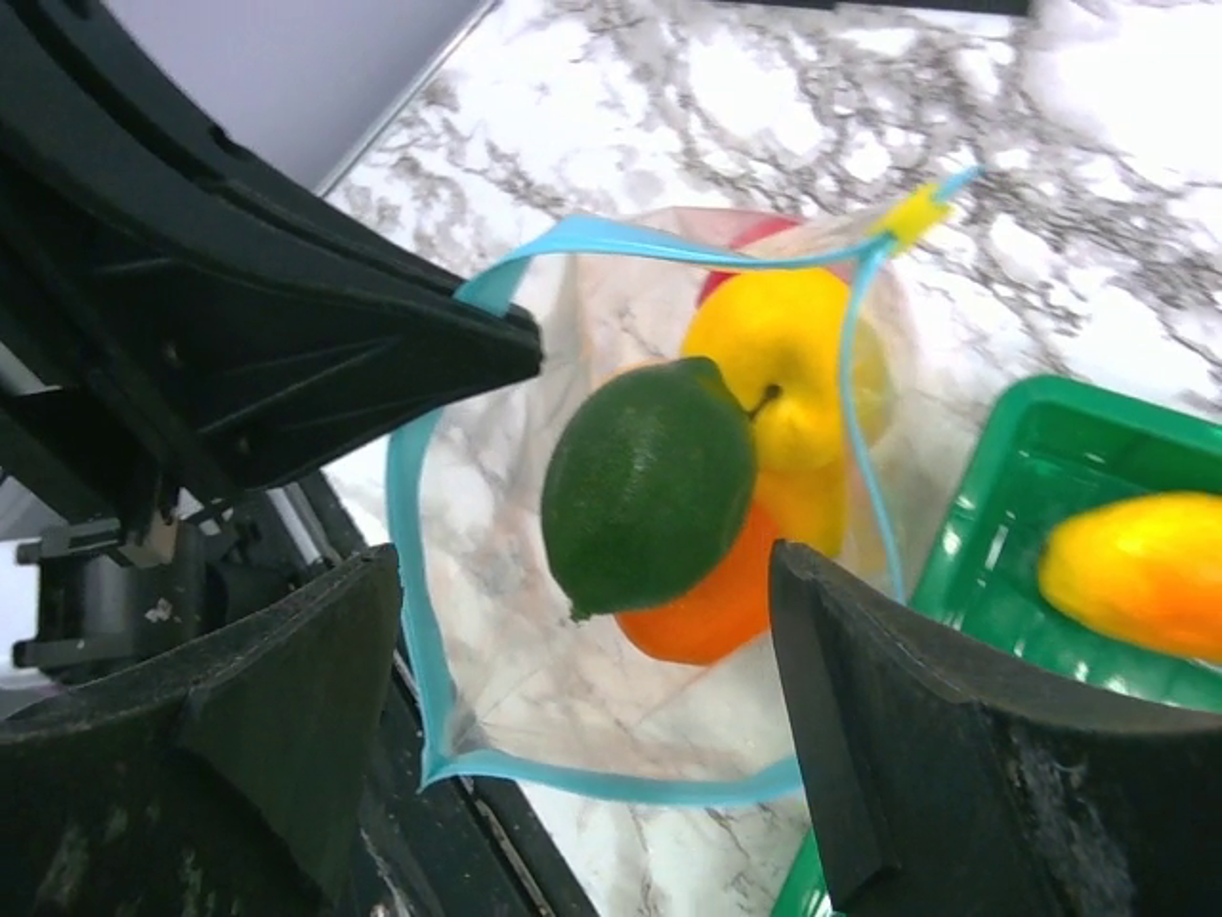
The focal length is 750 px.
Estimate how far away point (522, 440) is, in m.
0.437
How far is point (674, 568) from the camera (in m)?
0.227
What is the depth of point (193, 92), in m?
0.494
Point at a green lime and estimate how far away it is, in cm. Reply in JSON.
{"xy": [650, 478], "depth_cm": 22.0}
